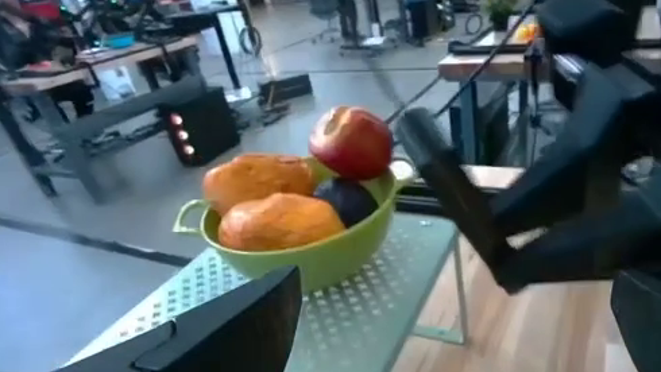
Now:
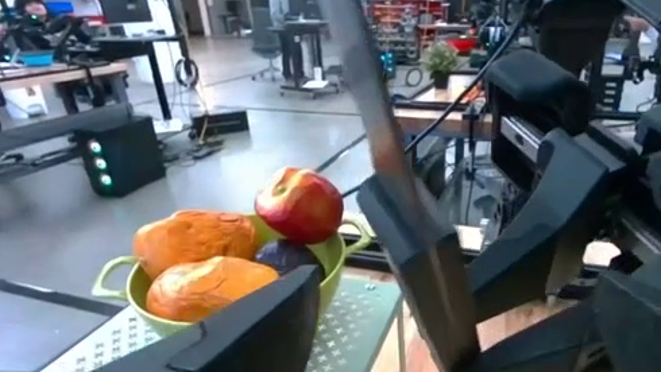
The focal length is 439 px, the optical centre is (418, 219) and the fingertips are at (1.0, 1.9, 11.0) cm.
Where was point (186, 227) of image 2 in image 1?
[248, 168]
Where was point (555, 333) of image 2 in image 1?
[579, 233]
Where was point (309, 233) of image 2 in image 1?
[361, 170]
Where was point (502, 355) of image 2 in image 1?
[533, 252]
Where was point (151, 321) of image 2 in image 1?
[222, 253]
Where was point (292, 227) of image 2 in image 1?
[344, 164]
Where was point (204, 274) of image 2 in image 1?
[265, 209]
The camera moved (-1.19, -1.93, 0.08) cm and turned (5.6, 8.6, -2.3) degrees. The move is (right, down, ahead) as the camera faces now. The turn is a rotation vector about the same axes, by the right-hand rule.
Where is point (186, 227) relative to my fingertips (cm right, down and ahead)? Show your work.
In image 1: (248, 168)
Lens distortion: small
Corrected for the turn = (248, 168) rotated by (-5.6, -8.6, 2.3) degrees = (170, 200)
Disparity in y = 200 - 227 = -27 px
Pixels from centre = 200 - 219 = -19 px
Depth = (focal length * move down - pixels from centre * move ahead) / disparity = (439 * (-1.93) - (-19) * 0.08) / (-27) = (-847.27 - (-1.52)) / (-27) = -845.75 / (-27) = 31.3 cm
Right of the camera: about -16.7 cm
Down from the camera: about 0.5 cm
Offset = (right, down, depth) - fingertips = (-16.7, 0.5, 31.3) - (1.0, 1.9, 11.0) = (-17.7, -1.4, 20.3) cm
Would the fingertips close on that exact spot? no
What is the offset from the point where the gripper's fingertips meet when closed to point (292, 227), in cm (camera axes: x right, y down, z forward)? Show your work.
In image 1: (344, 164)
Lens distortion: small
Corrected for the turn = (344, 164) rotated by (-5.6, -8.6, 2.3) degrees = (276, 202)
Disparity in y = 202 - 227 = -25 px
Pixels from centre = 202 - 219 = -17 px
Depth = (focal length * move down - pixels from centre * move ahead) / disparity = (439 * (-1.93) - (-17) * 0.08) / (-25) = (-847.27 - (-1.36)) / (-25) = -845.91 / (-25) = 33.8 cm
Right of the camera = (x - centre x) * depth / focal length = (292 - 418) * 33.8 / 439 = -9.7 cm
Down from the camera = (y - centre y) * depth / focal length = (227 - 219) * 33.8 / 439 = 0.6 cm
Offset = (right, down, depth) - fingertips = (-9.7, 0.6, 33.8) - (1.0, 1.9, 11.0) = (-10.7, -1.3, 22.8) cm
Would the fingertips close on that exact spot? no
